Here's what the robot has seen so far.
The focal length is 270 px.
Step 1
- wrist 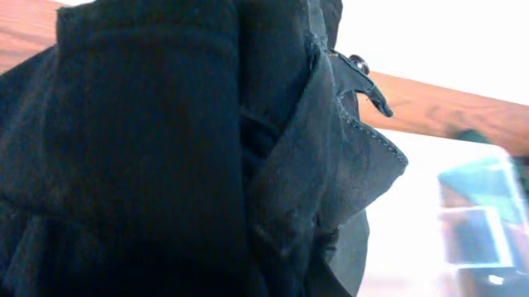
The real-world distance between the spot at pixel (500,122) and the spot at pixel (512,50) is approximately 21.3 centimetres.
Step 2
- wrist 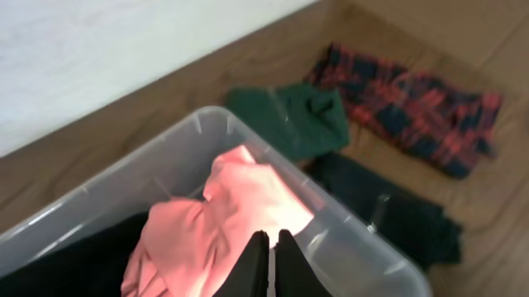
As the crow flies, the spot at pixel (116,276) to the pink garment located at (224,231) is 11.8 centimetres.
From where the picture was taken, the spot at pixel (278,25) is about 64.1 centimetres away.
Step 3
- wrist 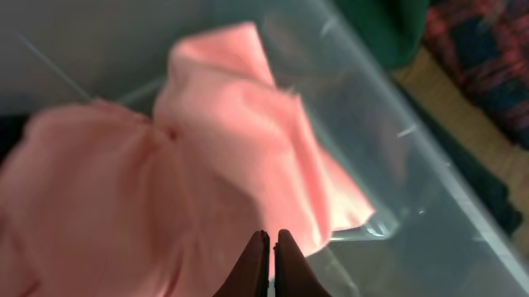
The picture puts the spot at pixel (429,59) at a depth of 31.0 centimetres.
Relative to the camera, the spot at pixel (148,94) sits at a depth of 20.1 centimetres.
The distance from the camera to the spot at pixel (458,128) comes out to 29.8 centimetres.
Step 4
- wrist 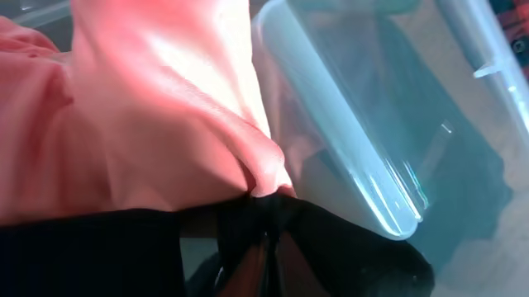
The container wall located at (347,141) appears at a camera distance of 20.3 centimetres.
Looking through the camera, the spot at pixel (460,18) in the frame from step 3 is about 29.2 centimetres away.
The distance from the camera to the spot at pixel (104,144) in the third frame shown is 14.8 centimetres.
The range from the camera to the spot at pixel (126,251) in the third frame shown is 14.0 centimetres.
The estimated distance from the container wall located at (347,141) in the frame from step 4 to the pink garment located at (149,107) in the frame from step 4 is 14.7 centimetres.
